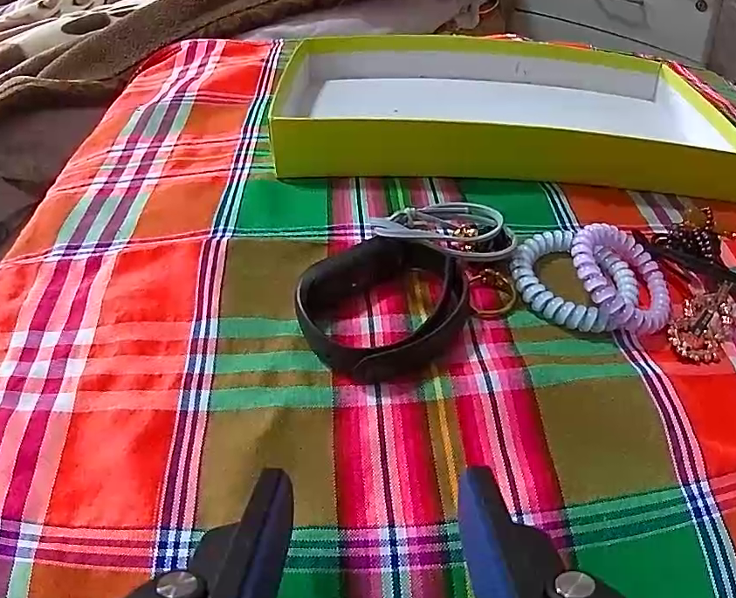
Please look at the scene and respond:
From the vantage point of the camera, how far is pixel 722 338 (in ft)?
0.62

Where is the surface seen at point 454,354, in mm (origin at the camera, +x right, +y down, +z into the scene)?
(30, 19, 185)

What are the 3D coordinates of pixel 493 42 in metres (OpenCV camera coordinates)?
(0.090, -0.188, 0.353)

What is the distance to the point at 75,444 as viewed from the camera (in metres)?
0.15

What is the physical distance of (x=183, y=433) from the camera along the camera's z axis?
161 millimetres

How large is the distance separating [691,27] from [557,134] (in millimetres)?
810

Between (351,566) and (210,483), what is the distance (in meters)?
0.05

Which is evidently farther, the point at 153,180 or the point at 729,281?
the point at 153,180

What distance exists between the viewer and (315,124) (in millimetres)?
248

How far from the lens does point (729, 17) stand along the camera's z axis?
895 mm

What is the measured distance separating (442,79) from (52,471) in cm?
34.7

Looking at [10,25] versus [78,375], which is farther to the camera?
[10,25]

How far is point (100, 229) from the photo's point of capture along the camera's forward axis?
241 millimetres

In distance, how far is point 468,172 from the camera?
264 mm

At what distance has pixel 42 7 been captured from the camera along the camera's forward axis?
83.9cm

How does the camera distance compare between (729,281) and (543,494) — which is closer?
(543,494)

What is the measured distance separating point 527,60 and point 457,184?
0.552ft
